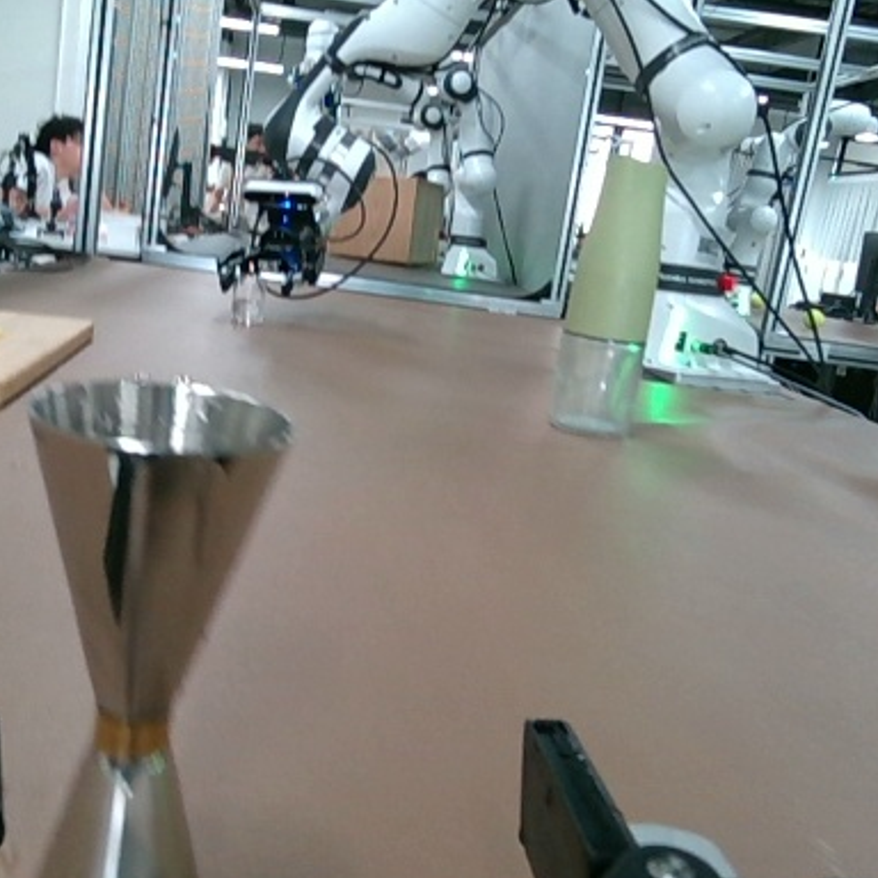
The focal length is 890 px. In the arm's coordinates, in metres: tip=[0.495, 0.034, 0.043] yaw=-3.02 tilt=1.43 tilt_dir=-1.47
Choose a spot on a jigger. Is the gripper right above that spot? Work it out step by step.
Jigger: pixel (158, 469)
Spot straight below the gripper: (264, 735)
Error right in the picture ~ -0.021 m
Error up in the picture ~ -0.014 m (measured parallel to the ground, though from here the point appears above the landing spot)
Picture right, in the arm's axes = (cos(yaw), sin(yaw)) = (cos(-3.02), sin(-3.02)) = (-0.993, -0.121)
Picture up, in the arm's axes = (-sin(yaw), cos(yaw)) = (0.121, -0.993)
Move = error right * picture right + error up * picture up = -0.021 * (-0.993, -0.121) + (-0.014) * (0.121, -0.993) = (0.019, 0.016) m
New position = tip + move = (0.495, 0.034) + (0.019, 0.016) = (0.514, 0.050) m
Length of the move = sqrt(0.019**2 + 0.016**2) = 0.025 m
Lined up (within 0.02 m)? 0.025 >= 0.02, so no
